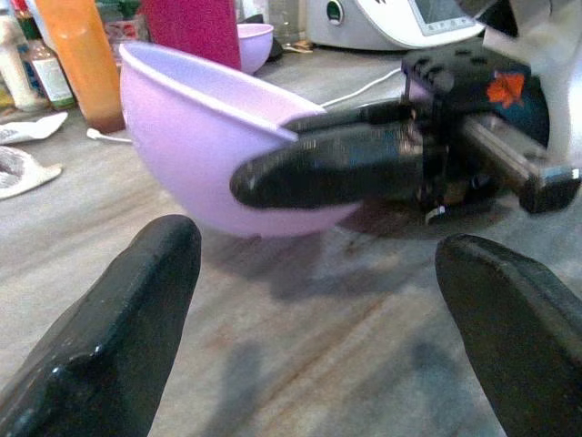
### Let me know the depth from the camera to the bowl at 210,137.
roughly 13.0 centimeters

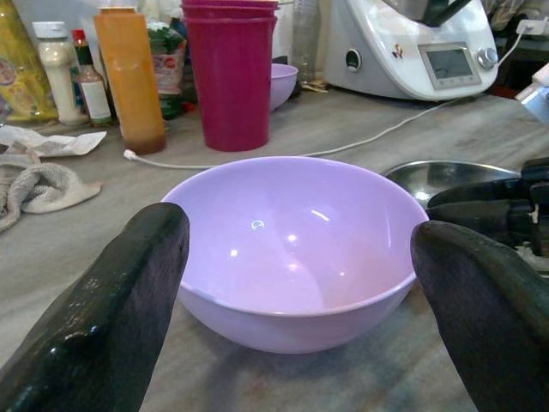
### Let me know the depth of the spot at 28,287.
roughly 22.7 centimeters

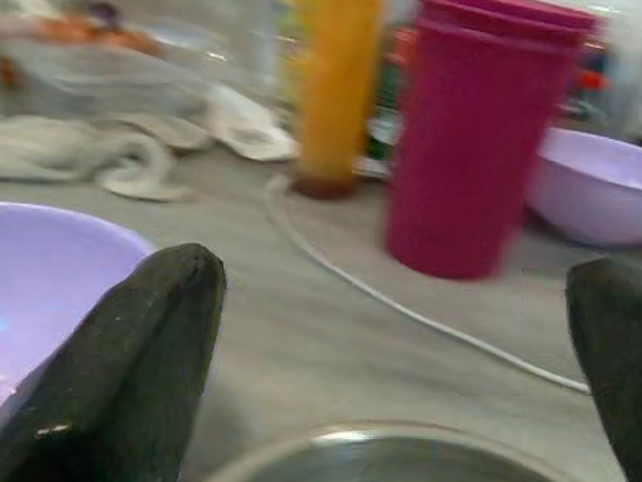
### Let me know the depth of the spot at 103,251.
roughly 19.2 centimeters

